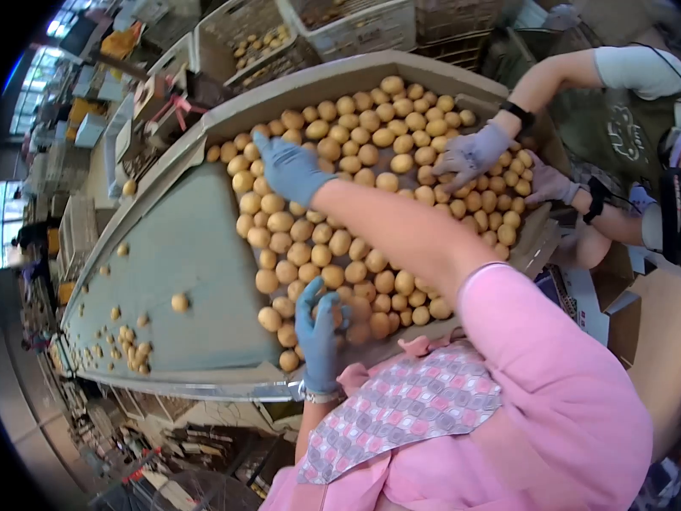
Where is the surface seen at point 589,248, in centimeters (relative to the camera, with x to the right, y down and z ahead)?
(60.7, -2.2, 42.2)

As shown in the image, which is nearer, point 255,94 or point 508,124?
point 508,124

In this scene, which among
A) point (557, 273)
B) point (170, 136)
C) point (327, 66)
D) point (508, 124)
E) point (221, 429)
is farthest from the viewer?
point (221, 429)

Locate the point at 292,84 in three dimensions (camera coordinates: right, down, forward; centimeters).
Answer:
(-9.7, -31.9, 40.9)

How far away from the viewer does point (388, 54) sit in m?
0.40

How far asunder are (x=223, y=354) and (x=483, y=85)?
85.8 cm

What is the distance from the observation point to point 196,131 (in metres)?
0.44

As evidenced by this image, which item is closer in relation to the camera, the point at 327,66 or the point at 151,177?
the point at 327,66

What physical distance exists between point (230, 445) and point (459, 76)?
8.294ft

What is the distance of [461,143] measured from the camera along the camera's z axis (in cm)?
40.6

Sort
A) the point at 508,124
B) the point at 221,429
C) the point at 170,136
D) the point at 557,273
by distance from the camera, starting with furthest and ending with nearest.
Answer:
the point at 221,429 → the point at 557,273 → the point at 170,136 → the point at 508,124

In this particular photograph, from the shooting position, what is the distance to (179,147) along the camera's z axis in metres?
0.45

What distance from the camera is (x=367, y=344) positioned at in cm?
48.2

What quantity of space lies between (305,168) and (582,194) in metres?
0.60

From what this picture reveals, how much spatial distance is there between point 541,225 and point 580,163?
13.07 inches

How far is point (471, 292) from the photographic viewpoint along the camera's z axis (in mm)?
232

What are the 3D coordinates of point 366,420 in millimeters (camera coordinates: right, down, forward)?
(24, 182, 247)

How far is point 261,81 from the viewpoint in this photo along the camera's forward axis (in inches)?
25.40

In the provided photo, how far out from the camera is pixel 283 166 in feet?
1.26

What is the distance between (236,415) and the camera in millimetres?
1859

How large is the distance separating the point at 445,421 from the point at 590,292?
1.00m

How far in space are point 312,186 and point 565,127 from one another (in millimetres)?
743

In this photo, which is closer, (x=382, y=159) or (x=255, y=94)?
(x=255, y=94)
